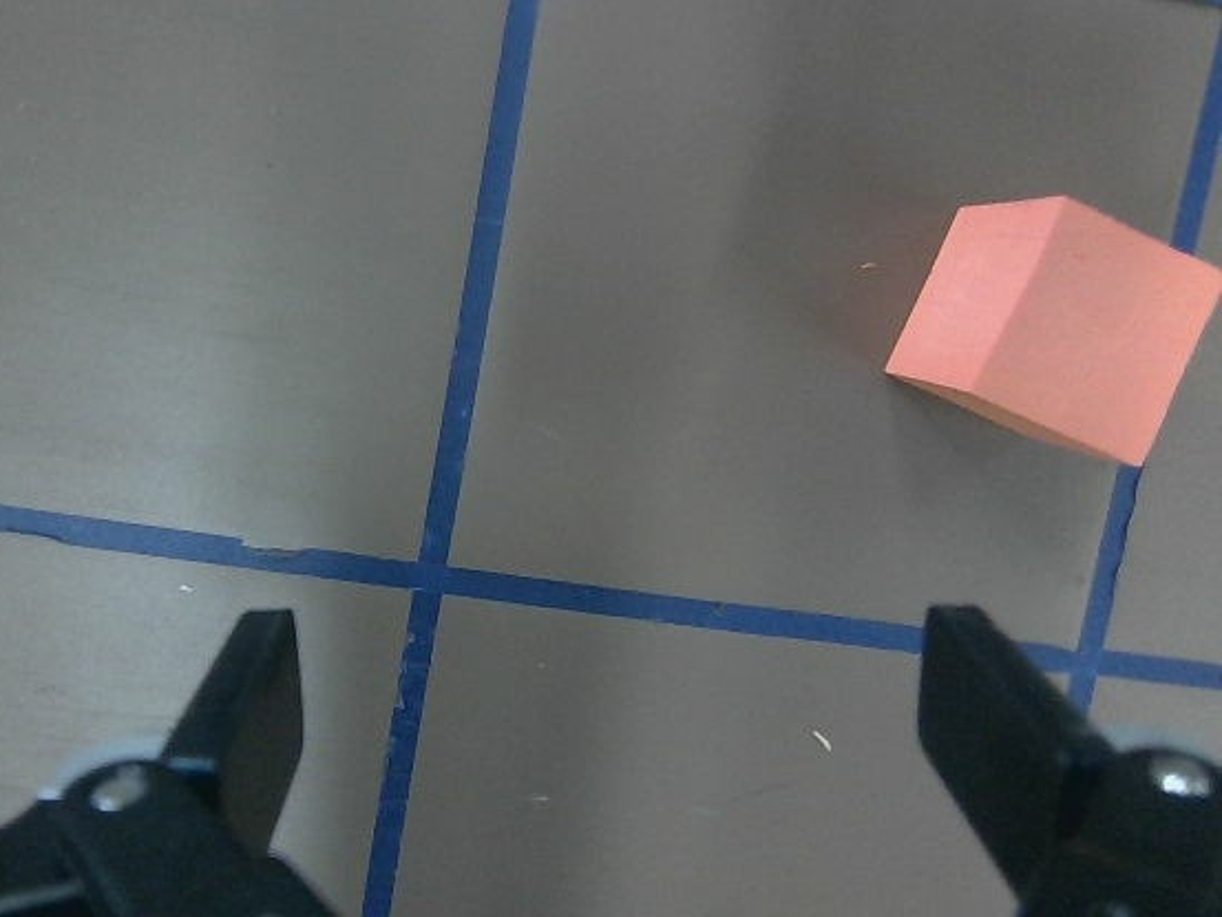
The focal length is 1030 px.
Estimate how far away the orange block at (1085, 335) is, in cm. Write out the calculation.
Physical size ≈ 8.1 cm
Opposite edges: (933, 265), (1179, 379)
Size in the image = √((1179 - 933)² + (379 - 265)²) = 271 px
Distance = focal length × physical size / size in the image = 1030 × 8.1 / 271 = 30.8 cm
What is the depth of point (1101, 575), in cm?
37.0
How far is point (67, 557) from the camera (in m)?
0.339
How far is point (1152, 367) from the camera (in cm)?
30.0
